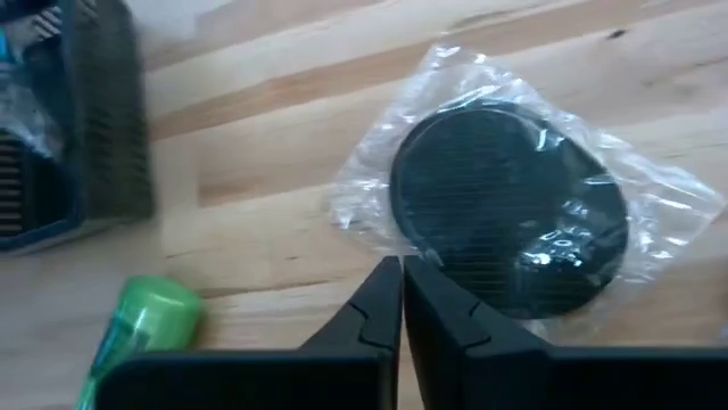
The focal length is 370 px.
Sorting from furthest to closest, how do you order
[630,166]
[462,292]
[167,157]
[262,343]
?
[167,157] → [262,343] → [630,166] → [462,292]

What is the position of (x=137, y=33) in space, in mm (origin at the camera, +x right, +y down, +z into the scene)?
(-144, -105, 223)

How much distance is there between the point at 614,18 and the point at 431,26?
0.264 ft

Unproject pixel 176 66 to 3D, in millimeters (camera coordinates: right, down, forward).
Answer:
(-113, -80, 212)

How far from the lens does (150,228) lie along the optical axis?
198mm

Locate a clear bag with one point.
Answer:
[512,211]

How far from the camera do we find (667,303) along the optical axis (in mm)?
139

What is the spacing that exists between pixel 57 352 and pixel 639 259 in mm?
288

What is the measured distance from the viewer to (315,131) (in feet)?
0.609

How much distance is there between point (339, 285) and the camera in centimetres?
17.0

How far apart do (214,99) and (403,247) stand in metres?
0.133

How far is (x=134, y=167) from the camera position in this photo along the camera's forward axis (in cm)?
19.0

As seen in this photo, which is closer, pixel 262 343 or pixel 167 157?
pixel 262 343

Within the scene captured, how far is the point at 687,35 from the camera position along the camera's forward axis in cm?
15.3

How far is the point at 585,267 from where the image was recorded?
5.56 inches

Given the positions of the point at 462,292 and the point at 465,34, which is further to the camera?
the point at 465,34

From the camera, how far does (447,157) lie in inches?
6.31

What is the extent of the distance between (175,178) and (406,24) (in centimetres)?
14.6
